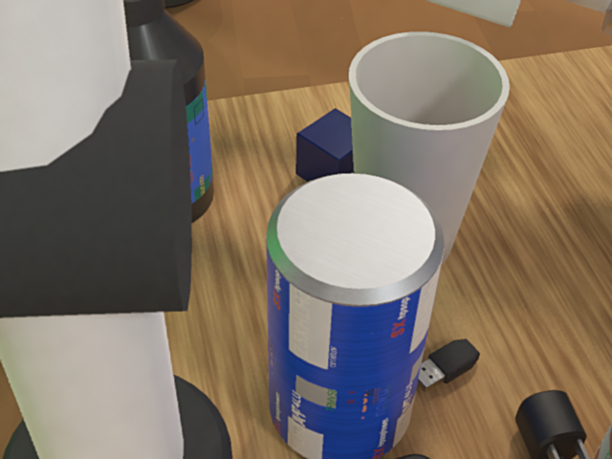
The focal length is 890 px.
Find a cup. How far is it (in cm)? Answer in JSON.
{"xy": [427, 97], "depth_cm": 45.7}
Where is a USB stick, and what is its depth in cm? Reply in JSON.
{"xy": [448, 363], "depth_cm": 42.5}
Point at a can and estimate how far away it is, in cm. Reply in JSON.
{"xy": [348, 313], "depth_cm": 31.3}
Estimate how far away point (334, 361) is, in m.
0.335
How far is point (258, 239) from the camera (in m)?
0.489
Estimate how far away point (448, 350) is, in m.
0.430
